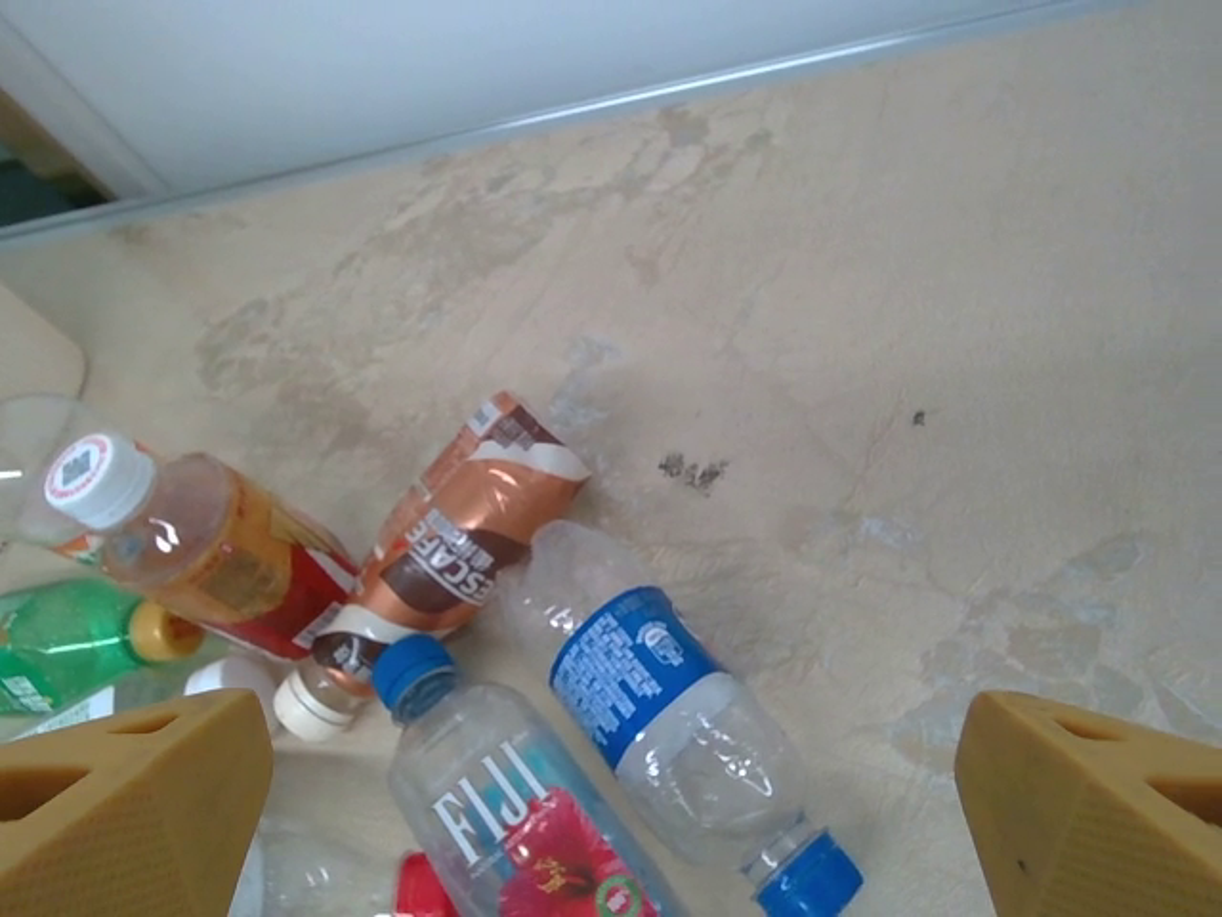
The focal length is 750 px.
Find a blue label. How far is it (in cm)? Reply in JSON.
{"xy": [621, 669], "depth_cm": 24.9}
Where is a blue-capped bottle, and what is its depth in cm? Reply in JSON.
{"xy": [711, 772], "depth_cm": 23.1}
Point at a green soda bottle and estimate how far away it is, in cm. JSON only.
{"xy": [73, 635], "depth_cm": 33.7}
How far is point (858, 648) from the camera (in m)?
0.282
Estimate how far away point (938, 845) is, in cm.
24.4
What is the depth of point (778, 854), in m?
0.226
